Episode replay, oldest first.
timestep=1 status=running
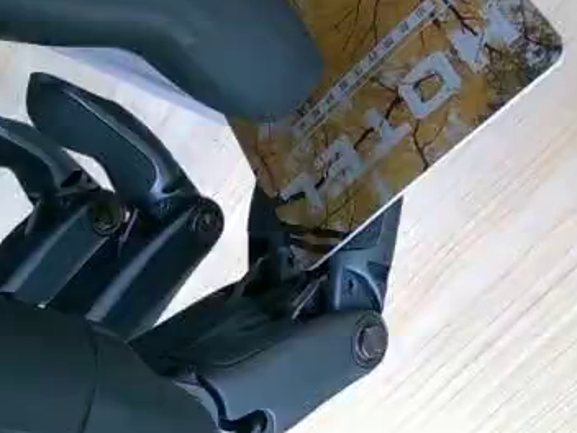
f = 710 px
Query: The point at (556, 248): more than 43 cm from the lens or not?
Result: No
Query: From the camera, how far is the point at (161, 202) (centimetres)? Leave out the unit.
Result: 16
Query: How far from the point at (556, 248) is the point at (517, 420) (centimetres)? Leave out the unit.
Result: 10
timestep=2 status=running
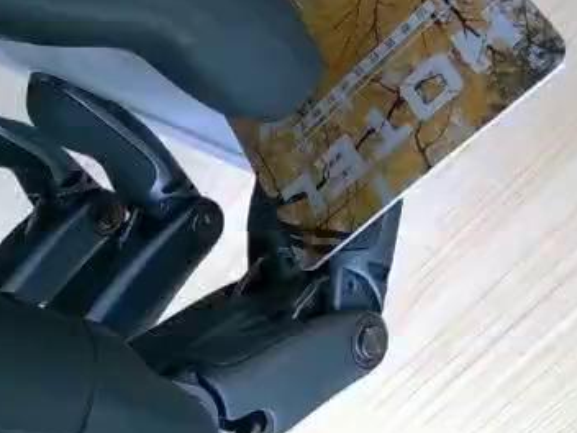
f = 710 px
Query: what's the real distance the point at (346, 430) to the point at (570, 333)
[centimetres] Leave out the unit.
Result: 10
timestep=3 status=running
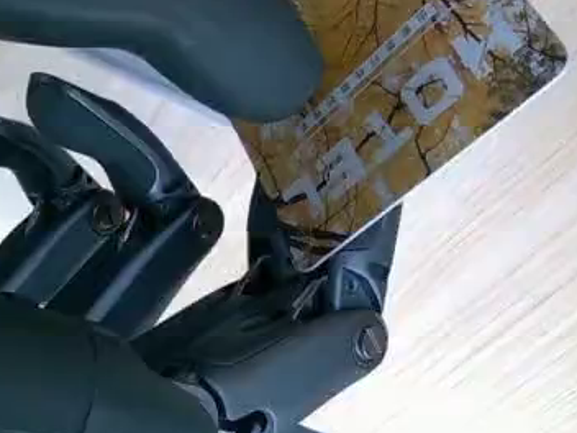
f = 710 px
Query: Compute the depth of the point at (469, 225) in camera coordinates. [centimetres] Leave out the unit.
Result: 21
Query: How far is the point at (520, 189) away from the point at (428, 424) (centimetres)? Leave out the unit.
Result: 12
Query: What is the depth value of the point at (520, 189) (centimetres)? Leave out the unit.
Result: 20
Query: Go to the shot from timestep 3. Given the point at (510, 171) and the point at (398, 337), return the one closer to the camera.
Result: point at (510, 171)
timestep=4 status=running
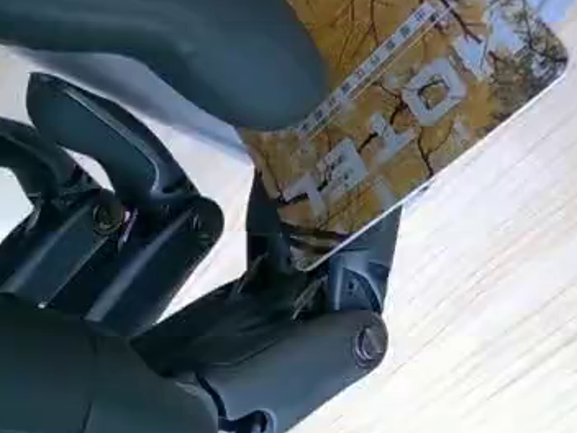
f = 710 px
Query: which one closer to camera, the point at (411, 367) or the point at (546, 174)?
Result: point at (546, 174)
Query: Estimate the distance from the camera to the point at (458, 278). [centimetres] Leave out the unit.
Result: 22
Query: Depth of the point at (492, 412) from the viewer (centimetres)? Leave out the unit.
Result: 27
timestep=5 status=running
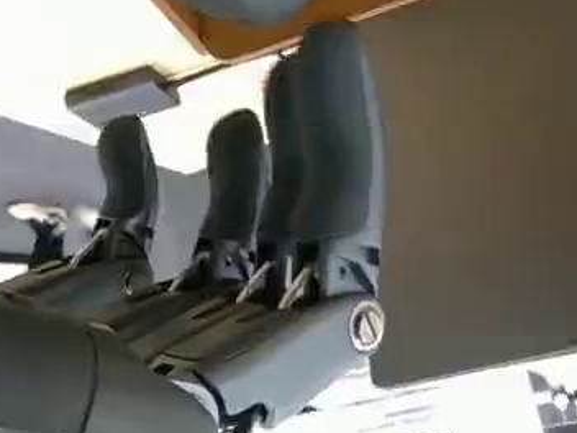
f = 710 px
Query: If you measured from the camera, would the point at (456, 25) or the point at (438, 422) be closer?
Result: point at (456, 25)
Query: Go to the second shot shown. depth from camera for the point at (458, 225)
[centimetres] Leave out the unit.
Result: 23
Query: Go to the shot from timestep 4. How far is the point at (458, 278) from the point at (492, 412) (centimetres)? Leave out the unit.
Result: 8
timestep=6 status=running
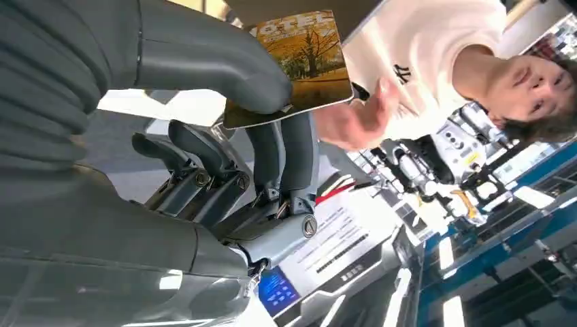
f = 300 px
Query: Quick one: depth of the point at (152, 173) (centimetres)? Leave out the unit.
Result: 212
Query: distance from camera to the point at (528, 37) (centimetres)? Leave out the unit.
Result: 241
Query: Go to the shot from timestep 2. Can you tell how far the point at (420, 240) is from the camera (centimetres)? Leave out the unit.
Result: 23
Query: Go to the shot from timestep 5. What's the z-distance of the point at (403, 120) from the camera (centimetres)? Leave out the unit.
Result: 36
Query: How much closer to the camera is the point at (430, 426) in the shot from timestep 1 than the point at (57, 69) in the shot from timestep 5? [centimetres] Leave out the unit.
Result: 19
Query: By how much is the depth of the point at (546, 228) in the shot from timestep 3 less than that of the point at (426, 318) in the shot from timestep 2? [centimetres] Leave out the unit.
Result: 4
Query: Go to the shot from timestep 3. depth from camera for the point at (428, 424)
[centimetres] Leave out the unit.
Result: 29
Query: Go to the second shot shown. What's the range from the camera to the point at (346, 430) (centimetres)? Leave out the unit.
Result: 29
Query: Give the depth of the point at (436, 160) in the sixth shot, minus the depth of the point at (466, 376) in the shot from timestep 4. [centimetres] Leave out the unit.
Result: 168
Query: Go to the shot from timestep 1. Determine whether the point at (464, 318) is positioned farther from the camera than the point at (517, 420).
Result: No
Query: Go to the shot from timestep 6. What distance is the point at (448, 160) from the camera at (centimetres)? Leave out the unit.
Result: 186
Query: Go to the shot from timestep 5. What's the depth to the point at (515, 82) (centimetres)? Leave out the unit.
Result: 34
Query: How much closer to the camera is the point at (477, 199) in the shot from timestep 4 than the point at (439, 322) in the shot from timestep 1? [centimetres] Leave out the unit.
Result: 6
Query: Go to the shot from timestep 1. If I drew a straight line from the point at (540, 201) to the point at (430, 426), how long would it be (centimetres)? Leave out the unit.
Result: 12
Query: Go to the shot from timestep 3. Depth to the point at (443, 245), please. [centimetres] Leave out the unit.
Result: 22
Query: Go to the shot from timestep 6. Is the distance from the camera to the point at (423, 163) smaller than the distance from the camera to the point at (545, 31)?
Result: Yes
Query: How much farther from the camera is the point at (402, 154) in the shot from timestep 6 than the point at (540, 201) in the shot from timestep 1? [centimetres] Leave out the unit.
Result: 174
